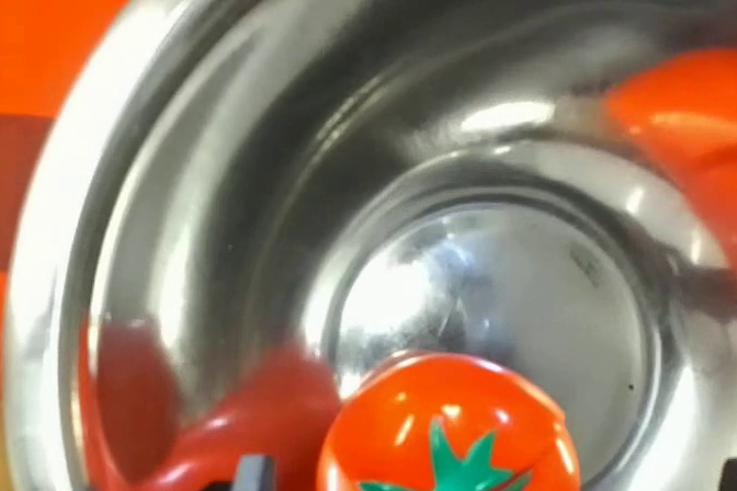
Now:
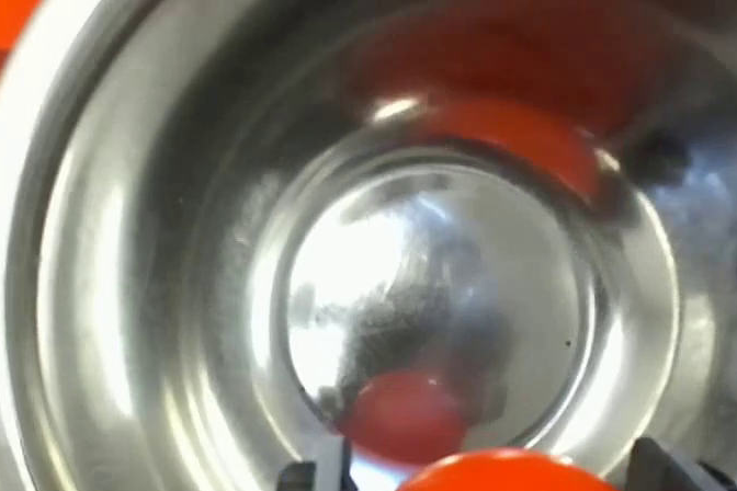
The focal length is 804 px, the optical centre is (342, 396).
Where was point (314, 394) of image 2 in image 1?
hidden
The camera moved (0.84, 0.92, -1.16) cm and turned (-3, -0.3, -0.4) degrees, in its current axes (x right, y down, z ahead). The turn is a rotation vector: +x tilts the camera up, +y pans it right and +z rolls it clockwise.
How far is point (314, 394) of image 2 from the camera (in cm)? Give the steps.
Match in image 1: hidden, so can't triangulate
Depth by eye ≈ 21.7 cm
